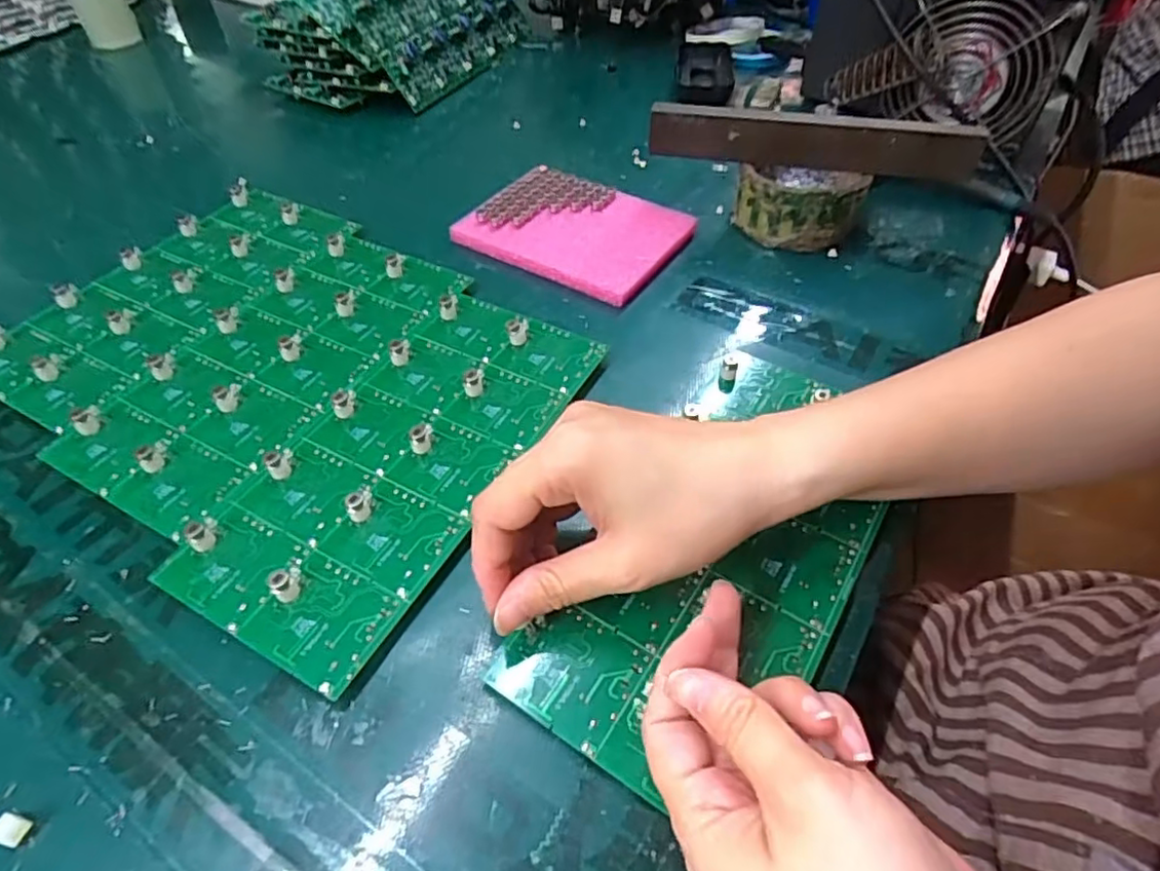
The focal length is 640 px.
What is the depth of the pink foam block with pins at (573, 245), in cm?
45.8
